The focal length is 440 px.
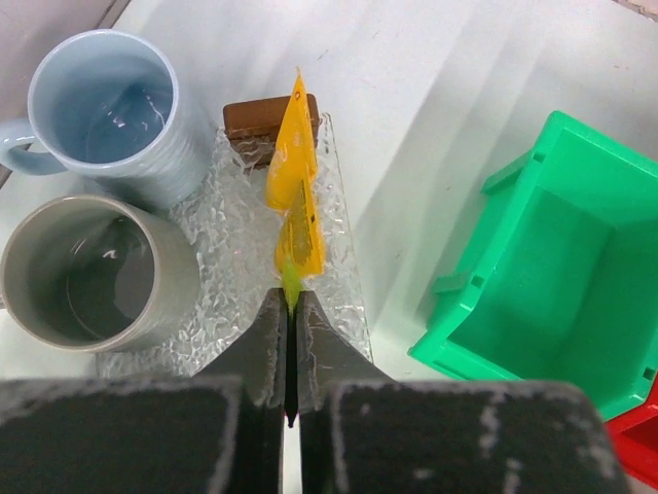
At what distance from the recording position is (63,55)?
0.856 feet

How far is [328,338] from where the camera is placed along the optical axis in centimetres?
10.1

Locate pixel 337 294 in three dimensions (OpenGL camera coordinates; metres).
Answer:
(0.006, -0.036, -0.337)

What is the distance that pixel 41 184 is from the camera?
13.09 inches

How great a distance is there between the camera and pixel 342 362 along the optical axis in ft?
0.29

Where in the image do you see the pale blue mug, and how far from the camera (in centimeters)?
(103, 108), 31.9 centimeters

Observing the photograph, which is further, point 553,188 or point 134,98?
point 553,188

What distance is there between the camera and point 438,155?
0.36 metres

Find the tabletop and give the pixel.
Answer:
(437, 125)

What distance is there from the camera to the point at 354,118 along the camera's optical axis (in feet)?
1.19

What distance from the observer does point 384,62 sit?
0.37 metres

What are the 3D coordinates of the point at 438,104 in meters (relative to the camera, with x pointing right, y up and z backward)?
(0.089, 0.117, -0.370)

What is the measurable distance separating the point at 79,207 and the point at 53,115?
66 mm

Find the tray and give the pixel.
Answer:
(238, 233)

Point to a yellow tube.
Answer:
(294, 184)

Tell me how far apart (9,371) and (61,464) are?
36.3 centimetres

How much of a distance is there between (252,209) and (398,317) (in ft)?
0.46

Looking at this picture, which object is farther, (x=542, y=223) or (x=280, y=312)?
(x=542, y=223)

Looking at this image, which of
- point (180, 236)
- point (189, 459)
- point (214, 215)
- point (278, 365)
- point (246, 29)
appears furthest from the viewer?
point (246, 29)

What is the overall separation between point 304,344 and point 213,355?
24.5 centimetres

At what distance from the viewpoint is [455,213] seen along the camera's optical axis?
14.03 inches
